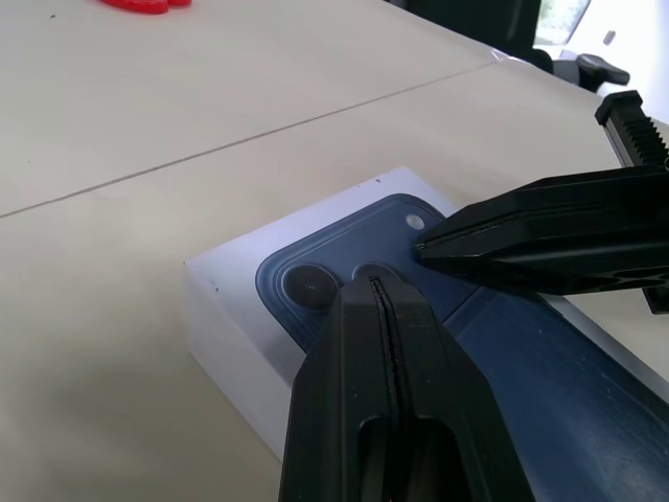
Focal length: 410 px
Is the separation between the spot at (650, 246) and the camera under 20 cm? Yes or no?
Answer:
yes
What's the z-distance of the spot at (652, 486) from the camera? Use a full sentence.
Answer:
Along the camera's viewing axis, the spot at (652, 486) is 10.0 cm out.
Distance from camera to the spot at (555, 479): does it exceed 15 cm? Yes or no?
Answer:
no
Give me the range from the camera to the spot at (570, 340). Use a full sentence.
Answer:
From the lens, the spot at (570, 340) is about 12.0 cm away.
Distance of the spot at (467, 247) from the lens? Use a full sentence.
Answer:
The depth of the spot at (467, 247) is 12.3 cm.
What's the as-the-crow-flies distance from the spot at (514, 258) to the spot at (555, 479)? Use a full sentence.
Answer:
The distance of the spot at (514, 258) from the spot at (555, 479) is about 5.6 cm.
Roughly how far is the spot at (467, 247) from the spot at (570, 340) in the actual scene? Use a full sentence.
Answer:
As the crow flies, the spot at (467, 247) to the spot at (570, 340) is 4.1 cm.
Where along the depth axis is the spot at (571, 278), counting from the camera? Use a full sentence.
Answer:
Measured from the camera, the spot at (571, 278) is 11.9 cm away.
